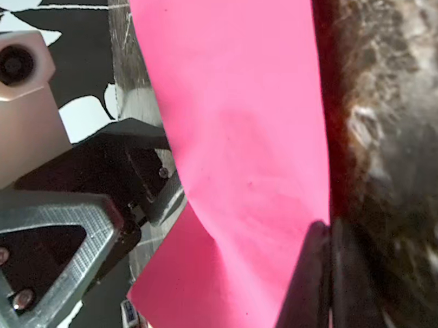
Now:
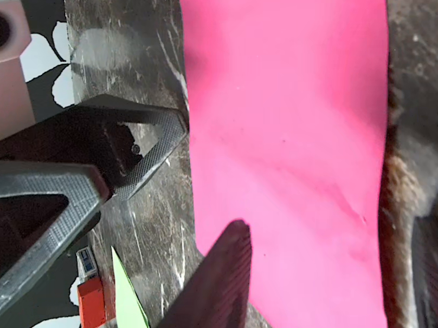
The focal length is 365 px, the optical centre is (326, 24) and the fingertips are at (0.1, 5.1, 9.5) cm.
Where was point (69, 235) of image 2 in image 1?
[90, 267]
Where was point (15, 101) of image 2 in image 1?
[49, 134]
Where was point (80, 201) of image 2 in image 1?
[97, 232]
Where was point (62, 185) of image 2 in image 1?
[78, 217]
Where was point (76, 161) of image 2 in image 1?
[96, 191]
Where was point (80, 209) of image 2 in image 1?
[97, 240]
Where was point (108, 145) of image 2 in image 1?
[134, 171]
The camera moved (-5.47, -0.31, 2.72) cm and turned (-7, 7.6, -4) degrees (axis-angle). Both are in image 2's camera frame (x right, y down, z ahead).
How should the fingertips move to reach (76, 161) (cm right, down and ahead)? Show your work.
In image 1: (96, 191)
Lens distortion: small
Corrected for the turn = (96, 191) rotated by (7, -7.6, 4) degrees = (24, 135)
Shift in x = 24 - 76 = -52 px
Pixels from centre = 24 - 326 = -302 px
Depth = (focal length · move right - pixels from centre · move ahead) / shift = (365 · (-5.47) - (-302) · 2.72) / (-52) = (-1996.55 - (-821.44)) / (-52) = -1175.11 / (-52) = 22.6 cm
Right of the camera ≈ -15.5 cm
Down from the camera ≈ 7.9 cm
From the fingertips = (right, down, depth) - fingertips = (-15.5, 7.9, 22.6) - (0.1, 5.1, 9.5) = (-15.6, 2.8, 13.1) cm
Between the fingers? no
